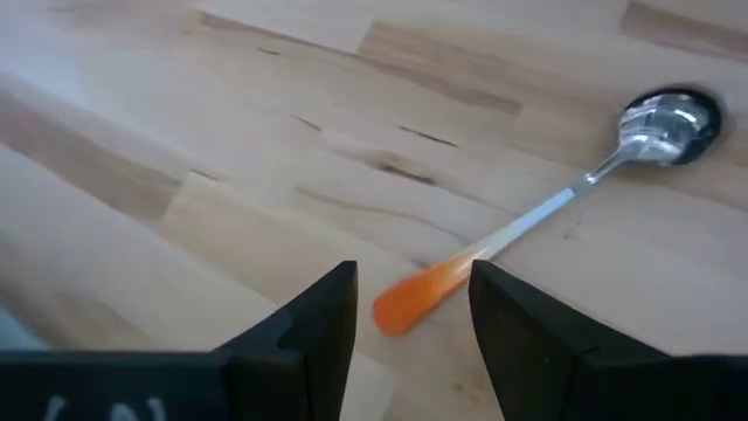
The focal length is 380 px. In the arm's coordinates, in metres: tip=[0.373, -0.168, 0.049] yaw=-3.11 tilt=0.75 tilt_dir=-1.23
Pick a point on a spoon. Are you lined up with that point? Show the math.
Spoon: pixel (671, 118)
Where the gripper would land if lowered vertically: (438, 298)
Error right in the picture ≈ 0.098 m
Error up in the picture ≈ 0.067 m
Picture right, in the arm's axes = (cos(yaw), sin(yaw)) = (cos(-3.11), sin(-3.11)) = (-1.000, -0.032)
Picture up, in the arm's axes = (-sin(yaw), cos(yaw)) = (0.032, -1.000)
Move = error right * picture right + error up * picture up = 0.098 * (-1.000, -0.032) + 0.067 * (0.032, -1.000) = (-0.096, -0.070) m
Target = tip + move = (0.373, -0.168) + (-0.096, -0.070) = (0.277, -0.238) m
Distance to move = sqrt((-0.096)^2 + (-0.070)^2) = 0.119 m
Lined up (within 0.02 m)? 0.119 >= 0.02, so no
